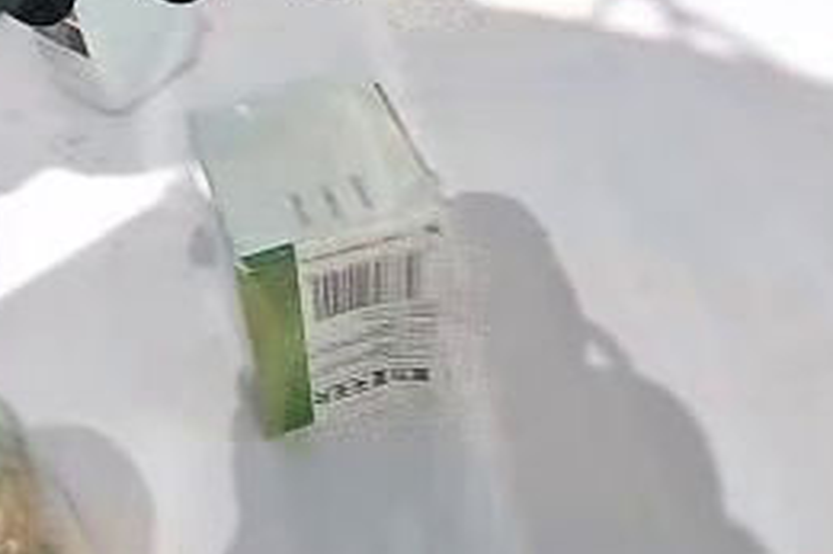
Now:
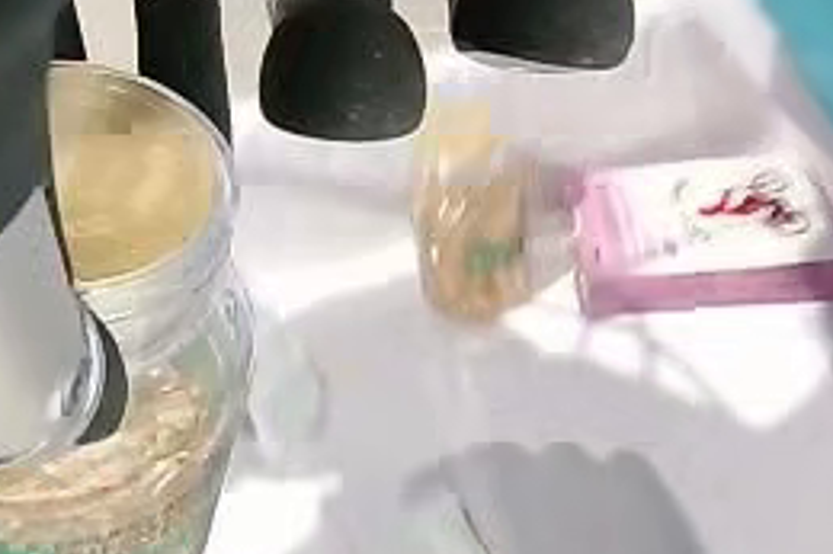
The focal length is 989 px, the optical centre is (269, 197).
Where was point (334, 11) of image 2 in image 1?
moved
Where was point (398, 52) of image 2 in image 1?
moved
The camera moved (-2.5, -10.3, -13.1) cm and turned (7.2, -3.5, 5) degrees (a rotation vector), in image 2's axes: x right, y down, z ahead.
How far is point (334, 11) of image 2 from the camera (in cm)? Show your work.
Same point in image 1: it moved, so can't triangulate
Depth ≈ 12.2 cm
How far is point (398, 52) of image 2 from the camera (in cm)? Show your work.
Same point in image 1: it moved, so can't triangulate
Depth ≈ 12.4 cm
